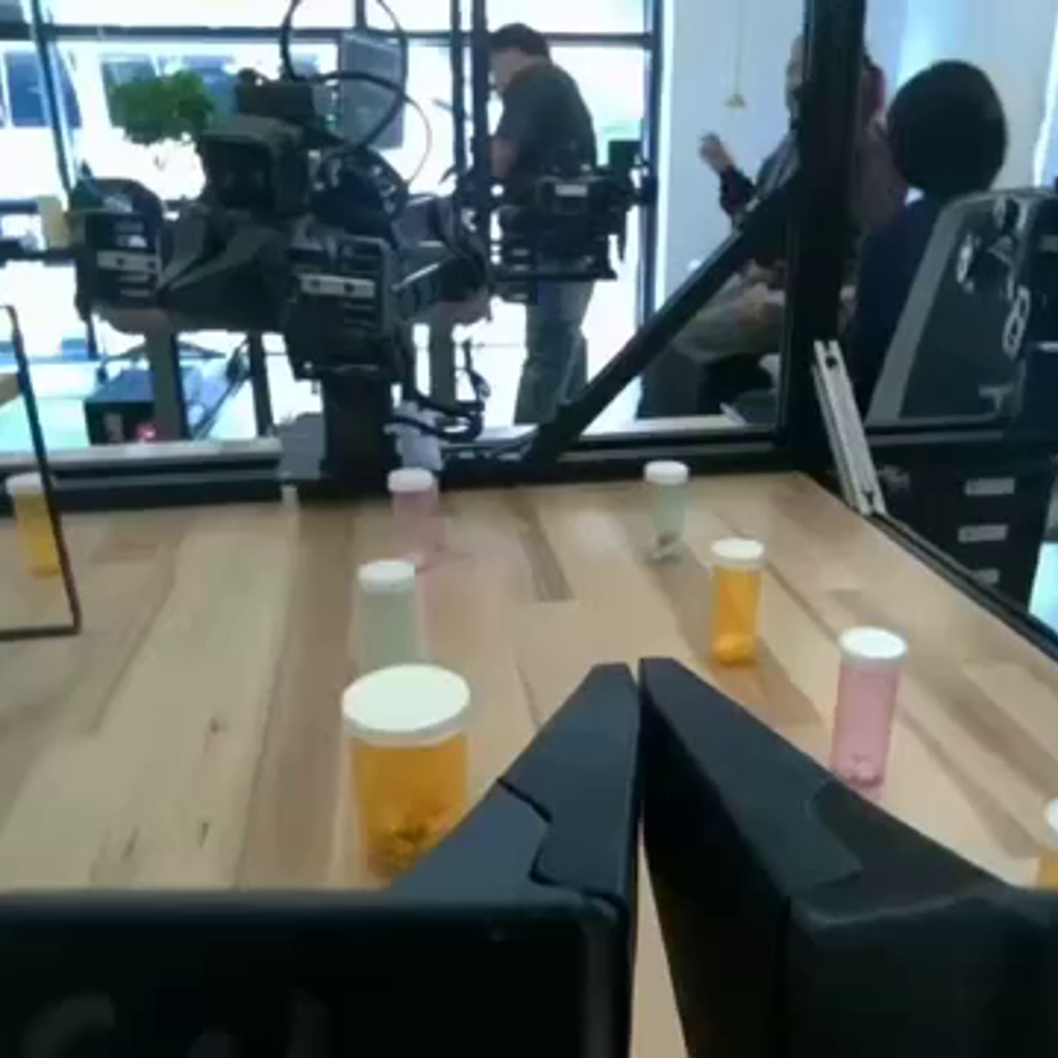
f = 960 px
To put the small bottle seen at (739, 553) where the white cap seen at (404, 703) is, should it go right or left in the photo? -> left
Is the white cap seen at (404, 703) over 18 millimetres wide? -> yes
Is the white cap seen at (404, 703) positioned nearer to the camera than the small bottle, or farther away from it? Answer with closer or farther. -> closer
